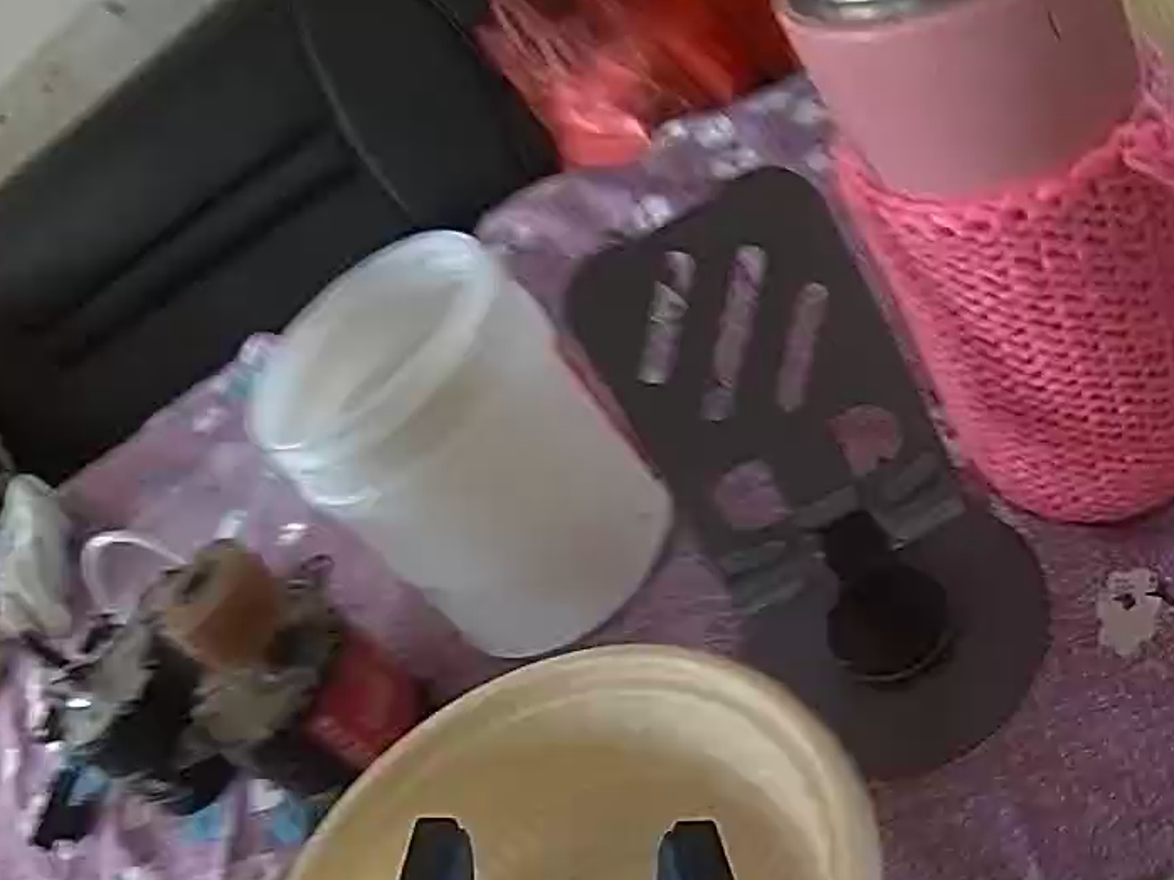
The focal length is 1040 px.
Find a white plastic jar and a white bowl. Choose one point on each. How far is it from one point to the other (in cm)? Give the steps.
White plastic jar: at (424, 411), depth ≈ 25.3 cm
White bowl: at (565, 768), depth ≈ 25.3 cm
Gap in the image plane ≈ 9.5 cm
Depth gap = 25.3 - 25.3 = 0.0 cm
Distance = √(gap in the image plane² + depth gap²) = √(9.5² + 0.0²) = 9.5 cm
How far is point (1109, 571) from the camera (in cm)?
23.0
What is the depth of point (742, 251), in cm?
19.6
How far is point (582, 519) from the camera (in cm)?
29.2
